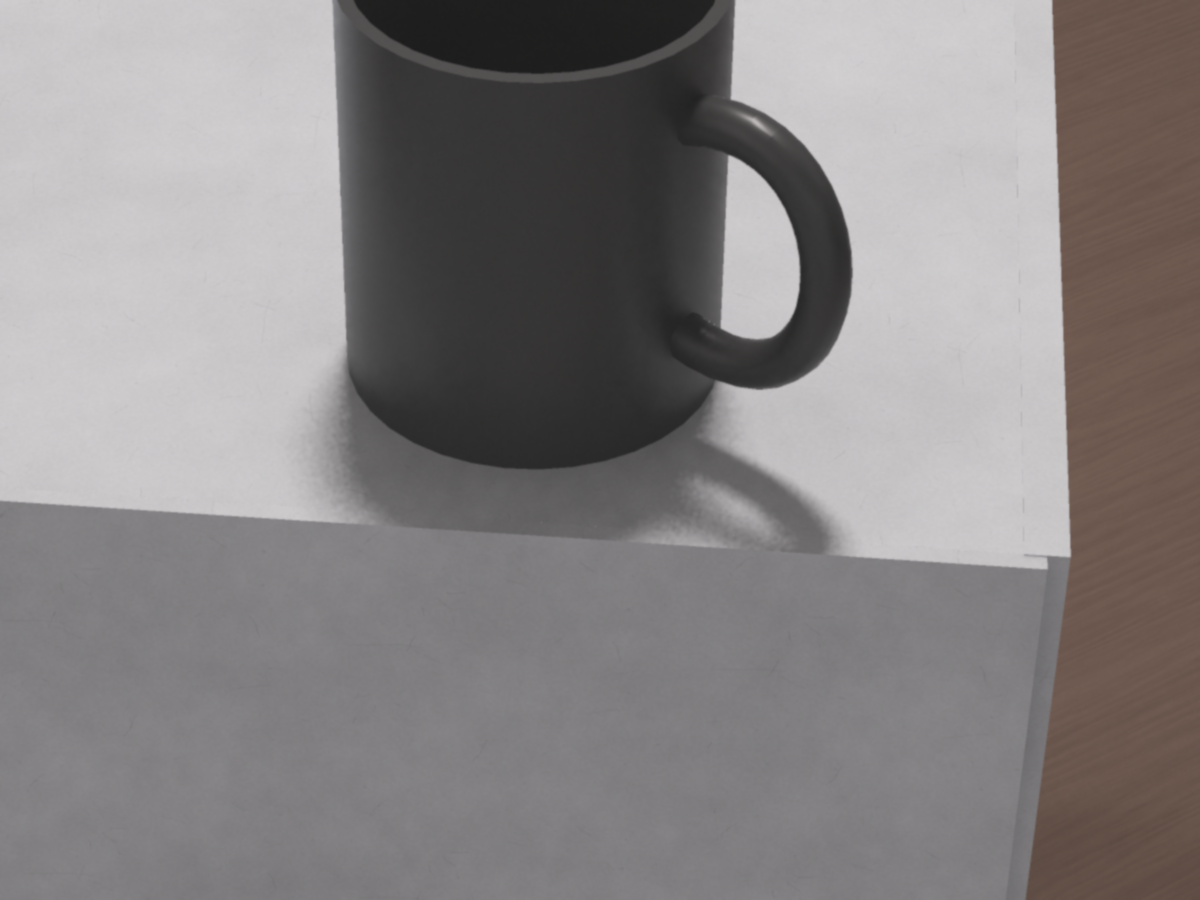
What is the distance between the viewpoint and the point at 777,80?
0.790 meters

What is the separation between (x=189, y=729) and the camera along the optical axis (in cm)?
70.3

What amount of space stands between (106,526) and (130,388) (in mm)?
38

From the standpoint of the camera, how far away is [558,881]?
0.722 m

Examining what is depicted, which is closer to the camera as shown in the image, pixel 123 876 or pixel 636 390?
pixel 636 390

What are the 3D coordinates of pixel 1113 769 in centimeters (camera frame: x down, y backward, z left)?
(11.5, -123.0, -18.5)

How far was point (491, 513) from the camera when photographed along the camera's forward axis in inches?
26.28

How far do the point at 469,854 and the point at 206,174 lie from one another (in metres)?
0.162

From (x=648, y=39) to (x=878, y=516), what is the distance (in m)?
0.109

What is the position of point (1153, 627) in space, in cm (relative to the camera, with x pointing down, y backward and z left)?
(6.7, -129.0, -20.9)

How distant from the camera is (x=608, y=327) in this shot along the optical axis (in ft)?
2.164

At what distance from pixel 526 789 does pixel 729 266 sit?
0.396ft

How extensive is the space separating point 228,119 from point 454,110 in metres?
0.157

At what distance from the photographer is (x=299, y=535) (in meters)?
0.668

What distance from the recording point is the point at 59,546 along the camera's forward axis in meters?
0.675

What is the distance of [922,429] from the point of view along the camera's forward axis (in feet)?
2.263

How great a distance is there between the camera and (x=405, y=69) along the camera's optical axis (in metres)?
0.628

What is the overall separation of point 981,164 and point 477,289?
160 millimetres

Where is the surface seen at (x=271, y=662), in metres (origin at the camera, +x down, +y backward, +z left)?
(0.043, -0.689, 0.066)
